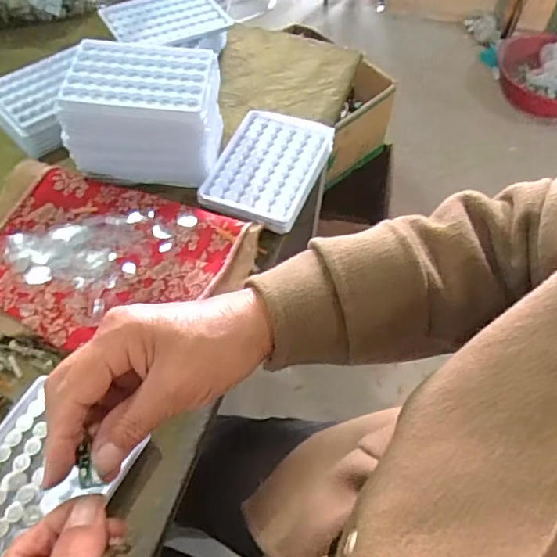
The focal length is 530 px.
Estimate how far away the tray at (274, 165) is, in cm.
51.5
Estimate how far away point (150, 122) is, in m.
0.457
